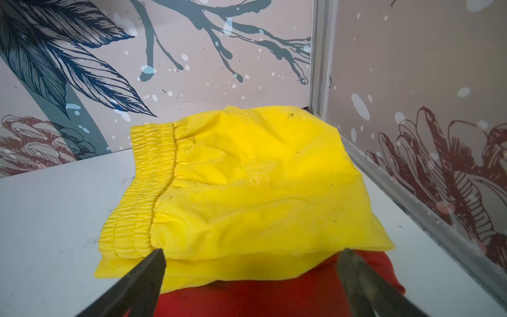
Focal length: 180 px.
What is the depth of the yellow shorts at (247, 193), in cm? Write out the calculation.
Physical size ≈ 25.6 cm
Edge pixels: (116, 208), (362, 181)
Size in the image = √((362 − 116)² + (208 − 181)²) = 247 px
Depth = focal length × physical size ÷ size in the image = 180 × 25.6 ÷ 247 = 18.7 cm
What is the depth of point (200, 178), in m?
0.21
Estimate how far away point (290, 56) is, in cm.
44.3
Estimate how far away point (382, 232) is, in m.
0.16
